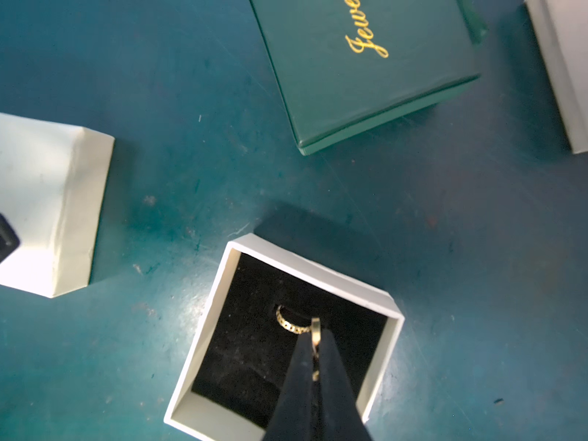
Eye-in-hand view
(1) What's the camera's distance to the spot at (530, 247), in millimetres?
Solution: 129 mm
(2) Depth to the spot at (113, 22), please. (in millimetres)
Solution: 159 mm
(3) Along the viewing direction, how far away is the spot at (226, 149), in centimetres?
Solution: 15.1 cm
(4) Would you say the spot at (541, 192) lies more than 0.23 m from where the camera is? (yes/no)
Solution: no
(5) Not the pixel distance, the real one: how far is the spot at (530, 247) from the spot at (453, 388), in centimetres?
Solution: 8.5 cm
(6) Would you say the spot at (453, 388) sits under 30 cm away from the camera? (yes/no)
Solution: yes
